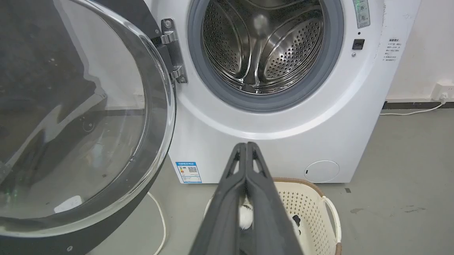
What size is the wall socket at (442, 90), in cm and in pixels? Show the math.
Physical size ≈ 10.0 cm
Edge pixels: (439, 100), (447, 81)
Size in pixels = √((447 - 439)² + (100 - 81)²) = 21 px
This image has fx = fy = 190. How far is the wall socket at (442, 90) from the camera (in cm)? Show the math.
Distance = focal length × physical size / size in pixels = 190 × 10.0 / 21 = 90.5 cm
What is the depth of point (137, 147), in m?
0.35
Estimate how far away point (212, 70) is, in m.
0.48
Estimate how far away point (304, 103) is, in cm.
50.5
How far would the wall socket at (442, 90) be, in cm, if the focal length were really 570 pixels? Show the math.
Distance = focal length × physical size / size in pixels = 570 × 10.0 / 21 = 271.4 cm
